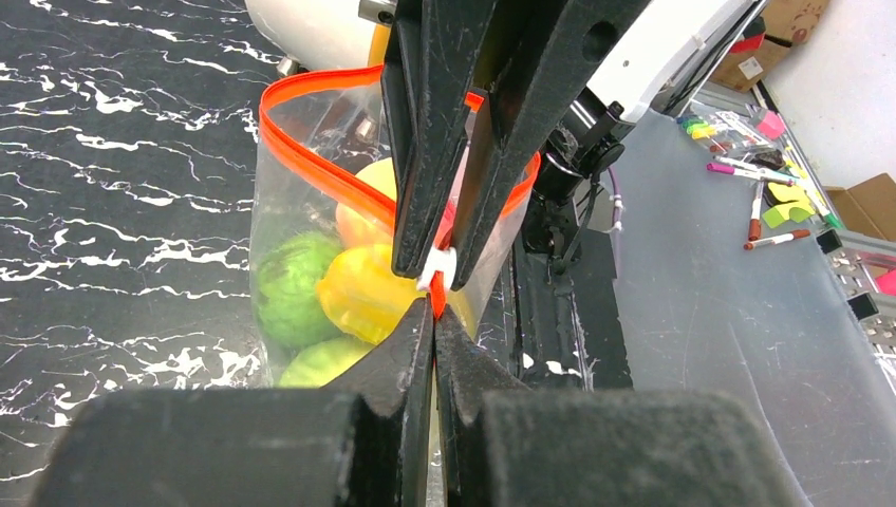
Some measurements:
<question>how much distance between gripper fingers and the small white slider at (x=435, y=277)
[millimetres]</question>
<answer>16 millimeters</answer>
